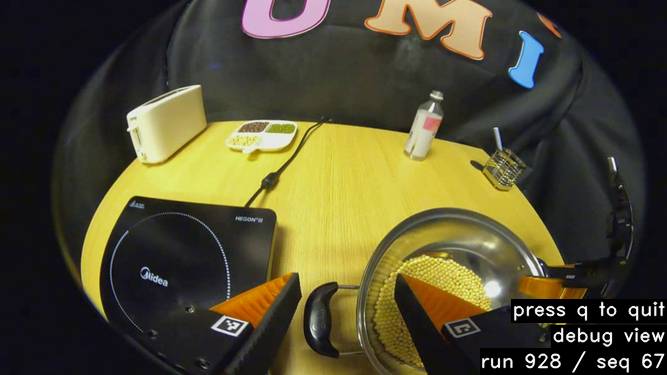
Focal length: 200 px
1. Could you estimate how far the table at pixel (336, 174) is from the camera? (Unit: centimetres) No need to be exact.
37 cm
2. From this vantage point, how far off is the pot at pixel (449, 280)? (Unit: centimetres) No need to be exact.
19 cm
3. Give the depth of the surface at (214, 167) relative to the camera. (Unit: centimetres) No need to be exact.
36 cm
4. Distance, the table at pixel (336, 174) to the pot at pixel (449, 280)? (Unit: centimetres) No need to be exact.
27 cm
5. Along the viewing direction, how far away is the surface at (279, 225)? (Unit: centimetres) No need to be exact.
26 cm
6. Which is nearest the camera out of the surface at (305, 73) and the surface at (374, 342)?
the surface at (374, 342)
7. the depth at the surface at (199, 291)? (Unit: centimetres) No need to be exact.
13 cm
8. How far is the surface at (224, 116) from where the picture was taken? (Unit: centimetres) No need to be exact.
57 cm
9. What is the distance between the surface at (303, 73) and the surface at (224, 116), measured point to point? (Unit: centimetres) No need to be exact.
31 cm
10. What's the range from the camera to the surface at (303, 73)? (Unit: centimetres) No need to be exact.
46 cm
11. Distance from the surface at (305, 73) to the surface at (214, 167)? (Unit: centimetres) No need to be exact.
36 cm
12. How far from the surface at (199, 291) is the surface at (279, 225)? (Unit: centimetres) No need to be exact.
15 cm
